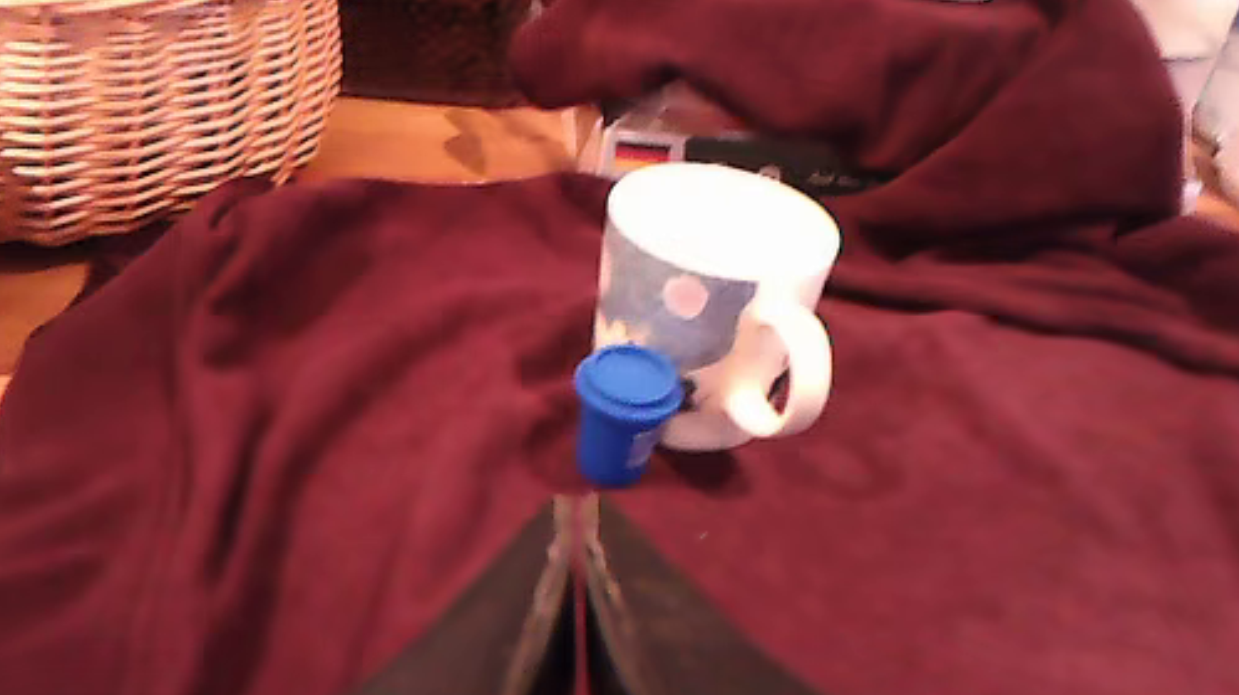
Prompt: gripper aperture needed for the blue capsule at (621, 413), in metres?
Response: 0.032 metres.

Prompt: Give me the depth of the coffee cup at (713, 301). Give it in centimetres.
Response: 37.5 centimetres.

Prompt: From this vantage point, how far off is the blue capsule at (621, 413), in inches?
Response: 14.4 inches.

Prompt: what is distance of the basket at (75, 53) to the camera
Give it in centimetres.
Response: 41.1 centimetres.

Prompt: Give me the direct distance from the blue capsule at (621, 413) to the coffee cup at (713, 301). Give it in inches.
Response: 1.9 inches.

